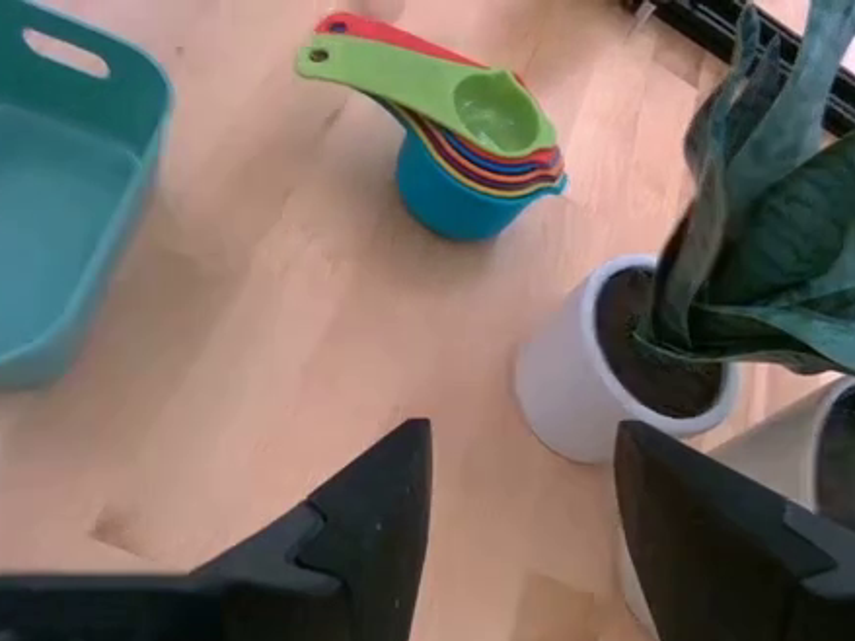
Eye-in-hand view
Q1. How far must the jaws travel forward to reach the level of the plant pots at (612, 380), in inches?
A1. 6.7 in.

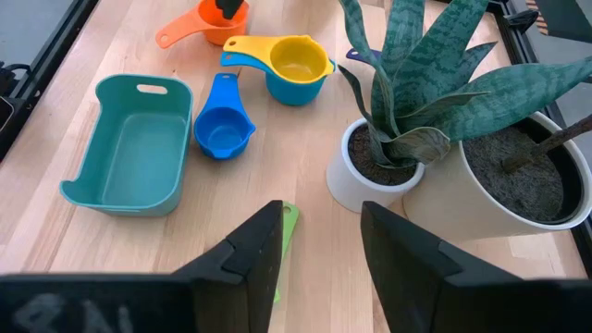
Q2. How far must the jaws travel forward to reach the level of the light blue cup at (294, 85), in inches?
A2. 11.8 in.

